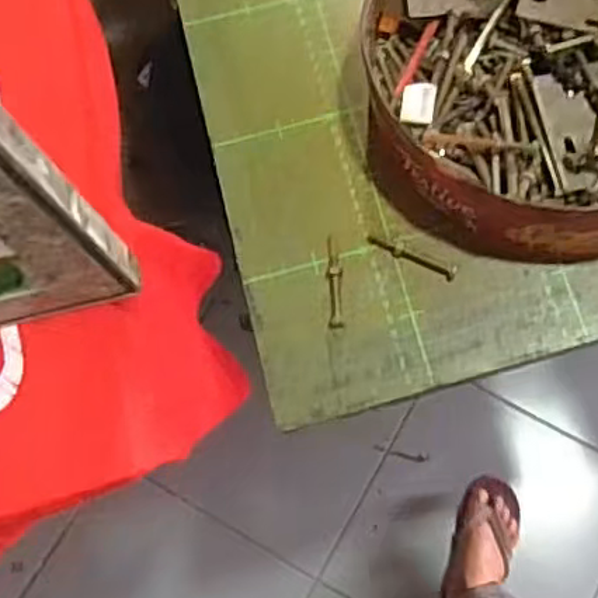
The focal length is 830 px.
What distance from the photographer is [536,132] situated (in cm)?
51.5

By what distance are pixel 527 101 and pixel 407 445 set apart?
930mm

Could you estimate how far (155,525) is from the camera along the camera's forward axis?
143.9 centimetres

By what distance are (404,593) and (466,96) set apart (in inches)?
38.99

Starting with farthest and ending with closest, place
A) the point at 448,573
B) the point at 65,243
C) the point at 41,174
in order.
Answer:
1. the point at 448,573
2. the point at 65,243
3. the point at 41,174

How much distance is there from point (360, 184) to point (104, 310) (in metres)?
0.183

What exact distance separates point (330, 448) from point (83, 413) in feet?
2.950

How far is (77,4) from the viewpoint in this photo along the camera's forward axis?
0.672 metres

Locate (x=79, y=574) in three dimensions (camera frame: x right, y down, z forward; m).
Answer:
(-0.349, 0.444, 1.436)

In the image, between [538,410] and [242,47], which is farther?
[538,410]

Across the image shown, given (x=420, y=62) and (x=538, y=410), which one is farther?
(x=538, y=410)

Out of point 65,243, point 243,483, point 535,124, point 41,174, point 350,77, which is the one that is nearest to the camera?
point 41,174

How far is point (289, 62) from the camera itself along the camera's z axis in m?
0.588

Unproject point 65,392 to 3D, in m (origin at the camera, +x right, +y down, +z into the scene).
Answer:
(-0.141, 0.056, 0.538)

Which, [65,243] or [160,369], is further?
[160,369]

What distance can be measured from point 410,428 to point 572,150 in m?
0.919

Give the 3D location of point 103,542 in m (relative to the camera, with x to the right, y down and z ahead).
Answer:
(-0.313, 0.396, 1.441)

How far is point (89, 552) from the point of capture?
1.440 m

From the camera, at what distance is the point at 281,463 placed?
55.47 inches

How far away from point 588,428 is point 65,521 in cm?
88.8

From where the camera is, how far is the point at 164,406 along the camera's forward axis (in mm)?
575

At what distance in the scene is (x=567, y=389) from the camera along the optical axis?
1.409 meters

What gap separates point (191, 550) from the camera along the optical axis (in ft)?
4.681
